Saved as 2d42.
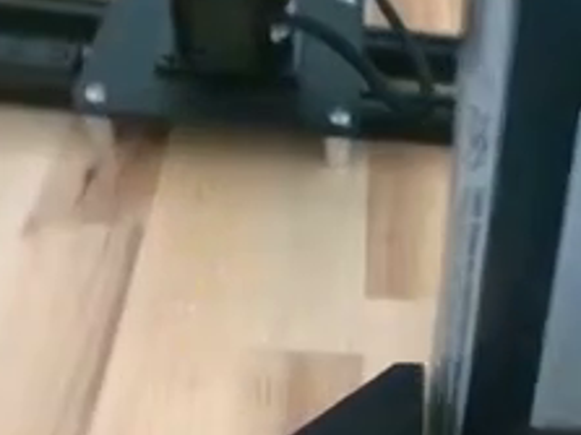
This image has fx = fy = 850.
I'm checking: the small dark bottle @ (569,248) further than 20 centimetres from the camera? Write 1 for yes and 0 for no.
0

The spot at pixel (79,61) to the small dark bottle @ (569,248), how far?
Around 37.7 centimetres

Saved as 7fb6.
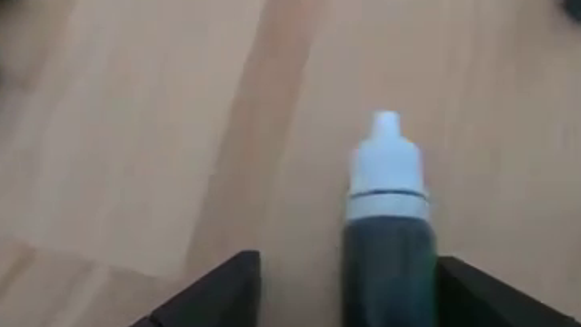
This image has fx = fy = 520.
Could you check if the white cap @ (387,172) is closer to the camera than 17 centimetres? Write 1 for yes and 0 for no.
1

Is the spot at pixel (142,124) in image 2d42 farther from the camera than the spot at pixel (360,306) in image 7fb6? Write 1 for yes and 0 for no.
1

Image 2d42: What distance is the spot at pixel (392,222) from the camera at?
Around 38.6 centimetres

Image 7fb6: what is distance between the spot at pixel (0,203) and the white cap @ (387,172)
Around 8.4 centimetres

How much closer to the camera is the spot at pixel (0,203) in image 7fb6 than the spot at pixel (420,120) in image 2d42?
30.6 centimetres

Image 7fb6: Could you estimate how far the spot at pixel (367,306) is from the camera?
Around 9.4 centimetres

